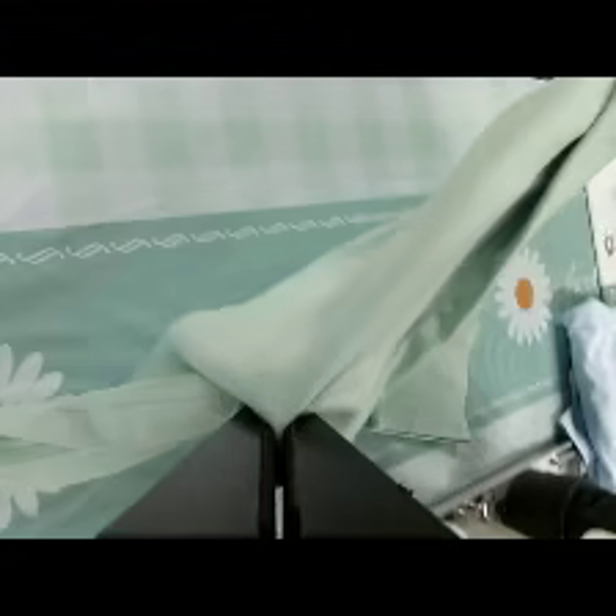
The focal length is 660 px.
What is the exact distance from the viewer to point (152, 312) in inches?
20.24

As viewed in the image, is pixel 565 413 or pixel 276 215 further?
pixel 565 413

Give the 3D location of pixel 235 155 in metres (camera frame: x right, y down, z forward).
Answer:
(-0.045, -0.142, 0.574)

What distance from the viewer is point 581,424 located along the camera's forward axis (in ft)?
2.778

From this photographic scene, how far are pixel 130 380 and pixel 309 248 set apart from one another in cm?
21.3

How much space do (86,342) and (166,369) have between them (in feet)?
0.218

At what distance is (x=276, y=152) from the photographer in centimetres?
60.2

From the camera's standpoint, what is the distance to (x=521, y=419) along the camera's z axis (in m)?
0.795

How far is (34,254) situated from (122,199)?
82mm

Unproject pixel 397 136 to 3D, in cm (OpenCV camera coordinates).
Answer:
(11.7, -19.3, 69.9)

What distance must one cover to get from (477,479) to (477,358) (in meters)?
0.135

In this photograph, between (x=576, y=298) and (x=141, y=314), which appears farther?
(x=576, y=298)

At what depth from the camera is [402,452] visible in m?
0.668

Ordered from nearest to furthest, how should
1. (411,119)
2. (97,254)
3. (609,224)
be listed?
(97,254), (411,119), (609,224)

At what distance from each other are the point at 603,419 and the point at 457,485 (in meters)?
0.246

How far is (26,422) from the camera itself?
1.472ft

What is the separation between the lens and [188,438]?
1.682ft

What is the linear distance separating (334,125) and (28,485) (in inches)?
16.72

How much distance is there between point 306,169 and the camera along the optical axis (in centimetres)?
62.1

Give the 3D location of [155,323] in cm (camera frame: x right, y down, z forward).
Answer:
(-10.2, 0.3, 51.4)

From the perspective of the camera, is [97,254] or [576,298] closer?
[97,254]

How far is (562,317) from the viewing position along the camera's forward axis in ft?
2.834

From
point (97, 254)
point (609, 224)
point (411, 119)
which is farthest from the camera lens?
point (609, 224)
